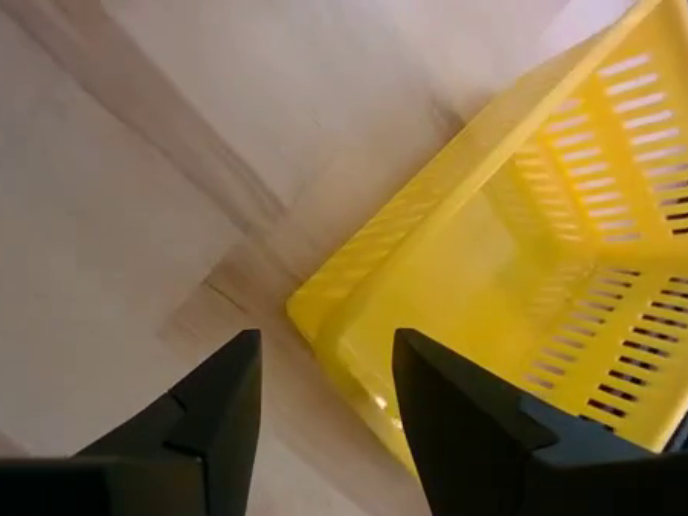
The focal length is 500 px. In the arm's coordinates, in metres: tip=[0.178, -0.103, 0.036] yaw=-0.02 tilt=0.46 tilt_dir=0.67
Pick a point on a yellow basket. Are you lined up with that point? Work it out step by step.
Yellow basket: pixel (568, 249)
Where the gripper would land: (263, 321)
Error right in the picture ≈ 0.144 m
Error up in the picture ≈ 0.023 m
Picture right, in the arm's axes = (cos(yaw), sin(yaw)) = (cos(-0.02), sin(-0.02)) = (1.000, -0.020)
Picture up, in the arm's axes = (-sin(yaw), cos(yaw)) = (0.020, 1.000)
Move = error right * picture right + error up * picture up = 0.144 * (1.000, -0.020) + 0.023 * (0.020, 1.000) = (0.144, 0.020) m
New position = tip + move = (0.178, -0.103) + (0.144, 0.020) = (0.322, -0.083) m
Length of the move = sqrt(0.144^2 + 0.020^2) = 0.145 m
Lined up (within 0.02 m)? 0.145 >= 0.02, so no
